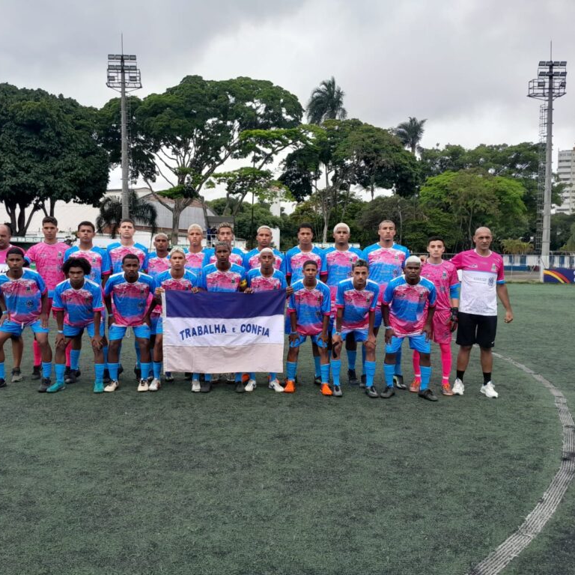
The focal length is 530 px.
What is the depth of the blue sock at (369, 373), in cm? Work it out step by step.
Endpoints: (370, 361), (368, 387)
Real size: about 30.8 cm
Size in pixels = sqrt((370 - 368)^2 + (387 - 361)^2) = 26 px
Distance = focal length * real size / size in pixels = 530 * 30.8 / 26 = 627.8 cm
